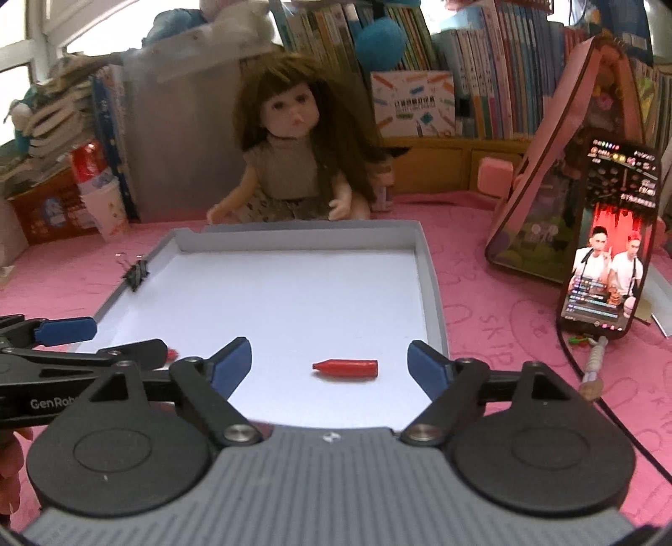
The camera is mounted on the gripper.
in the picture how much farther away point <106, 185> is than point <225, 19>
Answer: 5.3 centimetres.
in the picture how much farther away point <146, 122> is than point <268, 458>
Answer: 36.5 centimetres.
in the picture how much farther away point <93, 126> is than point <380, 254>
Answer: 6.8 centimetres.
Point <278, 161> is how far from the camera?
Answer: 36.3 centimetres.
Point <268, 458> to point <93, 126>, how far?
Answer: 60.7 centimetres.
